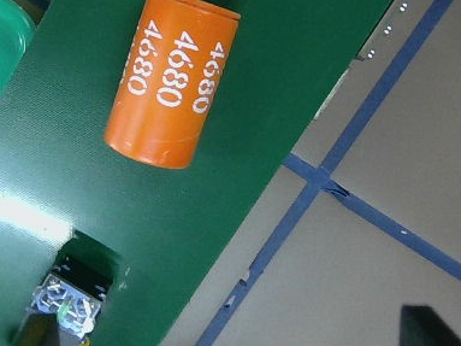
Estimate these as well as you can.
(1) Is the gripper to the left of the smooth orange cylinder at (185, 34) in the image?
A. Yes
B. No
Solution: B
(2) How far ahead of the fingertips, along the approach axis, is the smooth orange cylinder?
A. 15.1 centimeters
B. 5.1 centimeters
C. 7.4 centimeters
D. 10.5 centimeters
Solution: D
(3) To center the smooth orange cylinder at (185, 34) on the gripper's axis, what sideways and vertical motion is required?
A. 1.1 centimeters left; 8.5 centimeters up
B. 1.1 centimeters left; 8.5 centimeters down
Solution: A
